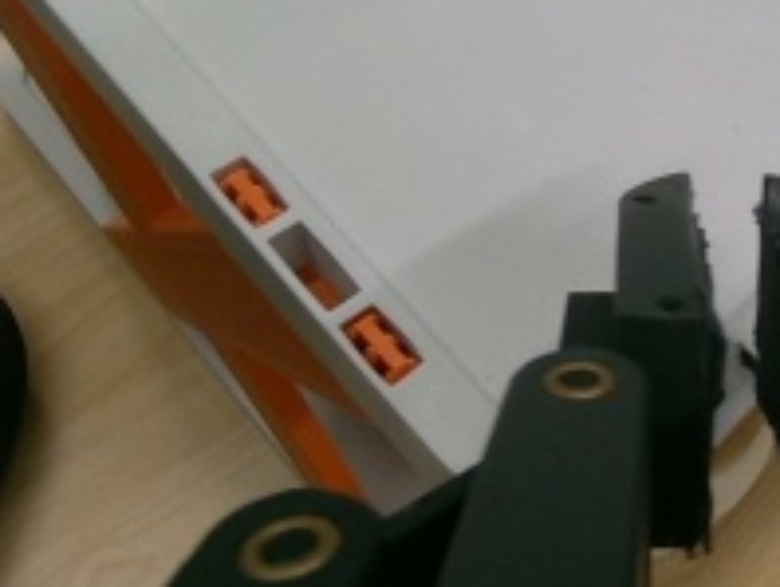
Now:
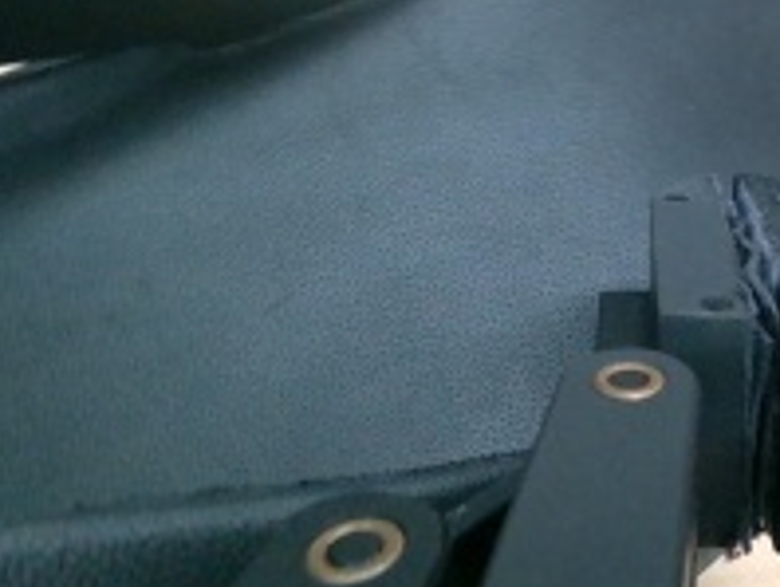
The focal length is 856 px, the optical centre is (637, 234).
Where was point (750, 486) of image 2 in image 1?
on the gripper
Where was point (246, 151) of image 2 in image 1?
out of view
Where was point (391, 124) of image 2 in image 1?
out of view
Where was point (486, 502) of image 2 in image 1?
on the gripper
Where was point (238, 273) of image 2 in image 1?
out of view
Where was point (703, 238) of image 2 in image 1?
moved
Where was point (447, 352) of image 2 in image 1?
out of view
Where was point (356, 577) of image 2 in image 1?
on the gripper
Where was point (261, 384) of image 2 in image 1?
out of view
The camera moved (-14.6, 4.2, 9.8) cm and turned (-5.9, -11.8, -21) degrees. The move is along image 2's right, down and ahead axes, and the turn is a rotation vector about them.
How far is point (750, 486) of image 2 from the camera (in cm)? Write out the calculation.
Match in image 1: it moves with the camera, so can't triangulate
Depth: about 8.4 cm
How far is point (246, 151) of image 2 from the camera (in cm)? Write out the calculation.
Match in image 1: out of view, so can't triangulate
Depth: about 12.7 cm
